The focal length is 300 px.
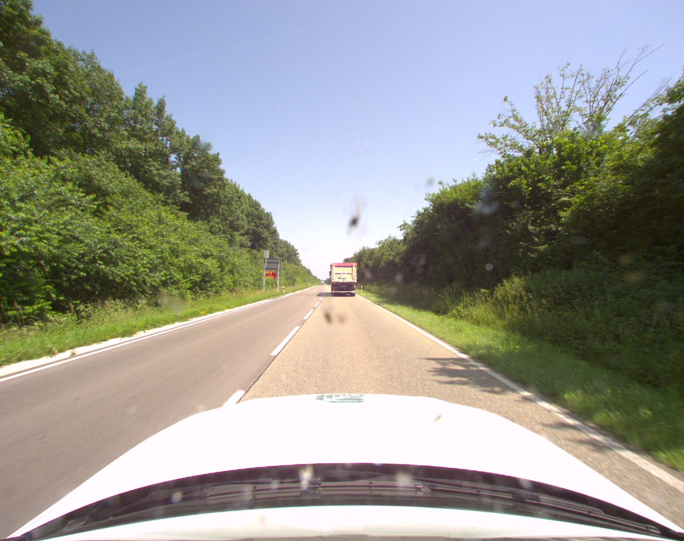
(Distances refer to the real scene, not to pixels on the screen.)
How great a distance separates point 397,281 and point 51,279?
93.6 ft

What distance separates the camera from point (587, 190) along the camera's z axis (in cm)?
911

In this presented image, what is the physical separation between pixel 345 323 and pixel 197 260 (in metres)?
14.7

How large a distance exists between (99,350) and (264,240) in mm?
64671

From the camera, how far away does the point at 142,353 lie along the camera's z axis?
6.28 m

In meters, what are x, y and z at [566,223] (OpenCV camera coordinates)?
(7.74, -1.59, 10.65)

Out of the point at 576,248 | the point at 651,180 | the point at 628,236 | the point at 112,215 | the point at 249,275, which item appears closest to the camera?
the point at 651,180

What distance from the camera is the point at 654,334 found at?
211 inches

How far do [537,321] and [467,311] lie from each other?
4241mm

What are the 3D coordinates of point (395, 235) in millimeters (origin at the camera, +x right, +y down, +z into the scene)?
(8545, -5474, 48839)

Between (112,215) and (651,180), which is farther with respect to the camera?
(112,215)

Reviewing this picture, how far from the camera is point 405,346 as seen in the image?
6.99 m

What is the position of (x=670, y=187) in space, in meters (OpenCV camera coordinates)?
(7.37, -1.82, 6.98)

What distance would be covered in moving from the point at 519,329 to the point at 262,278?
3337 cm

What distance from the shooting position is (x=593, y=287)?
7.51 meters

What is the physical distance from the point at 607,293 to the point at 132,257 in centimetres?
1834

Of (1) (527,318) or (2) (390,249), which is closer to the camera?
(1) (527,318)

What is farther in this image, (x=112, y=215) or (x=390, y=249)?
(x=390, y=249)

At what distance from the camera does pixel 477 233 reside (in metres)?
16.2

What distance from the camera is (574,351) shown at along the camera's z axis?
247 inches

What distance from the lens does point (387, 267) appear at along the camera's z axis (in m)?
38.8

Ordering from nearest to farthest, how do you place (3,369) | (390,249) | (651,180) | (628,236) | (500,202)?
(3,369), (651,180), (628,236), (500,202), (390,249)

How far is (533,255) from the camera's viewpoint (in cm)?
1116
